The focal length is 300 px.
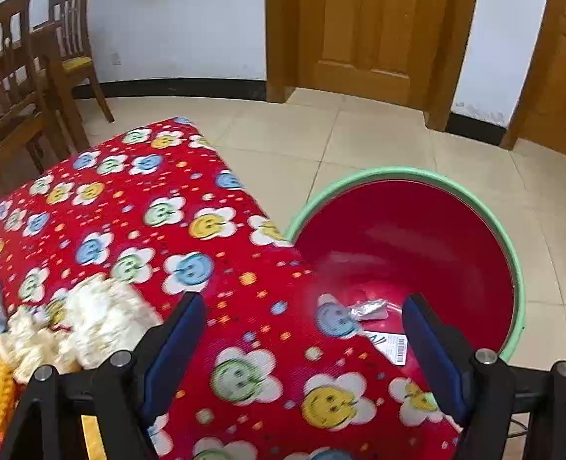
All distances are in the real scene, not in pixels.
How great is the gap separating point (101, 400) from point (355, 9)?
5.666 ft

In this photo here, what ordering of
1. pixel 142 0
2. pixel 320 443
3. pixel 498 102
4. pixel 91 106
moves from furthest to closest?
pixel 91 106 → pixel 142 0 → pixel 498 102 → pixel 320 443

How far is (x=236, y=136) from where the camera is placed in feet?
4.497

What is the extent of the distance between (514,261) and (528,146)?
1.716 metres

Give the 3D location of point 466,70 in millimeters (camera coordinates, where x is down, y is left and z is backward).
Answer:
(-755, -858, -1100)

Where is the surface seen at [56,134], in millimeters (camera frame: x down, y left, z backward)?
(-402, 1010, -1016)

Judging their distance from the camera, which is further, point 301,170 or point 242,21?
point 242,21

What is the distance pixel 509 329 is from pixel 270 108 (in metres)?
1.546

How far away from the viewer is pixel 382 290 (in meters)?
0.464

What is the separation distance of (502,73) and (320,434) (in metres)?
1.604

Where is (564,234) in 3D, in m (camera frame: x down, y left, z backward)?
(0.037, -1.208, -0.890)

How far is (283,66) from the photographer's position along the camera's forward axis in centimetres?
144.7

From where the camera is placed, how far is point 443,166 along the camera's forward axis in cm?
118.7

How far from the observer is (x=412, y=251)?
1.248 ft

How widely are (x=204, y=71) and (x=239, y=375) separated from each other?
176.9 centimetres

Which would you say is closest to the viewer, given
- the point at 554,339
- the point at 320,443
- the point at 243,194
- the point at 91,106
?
the point at 320,443

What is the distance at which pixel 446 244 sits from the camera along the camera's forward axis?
0.334 m

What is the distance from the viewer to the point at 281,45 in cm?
133.7

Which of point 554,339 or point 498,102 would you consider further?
point 498,102

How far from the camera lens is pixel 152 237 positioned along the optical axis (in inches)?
9.18

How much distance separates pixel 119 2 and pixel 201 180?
75.68 inches

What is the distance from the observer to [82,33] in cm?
110.1

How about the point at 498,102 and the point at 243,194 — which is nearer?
the point at 243,194
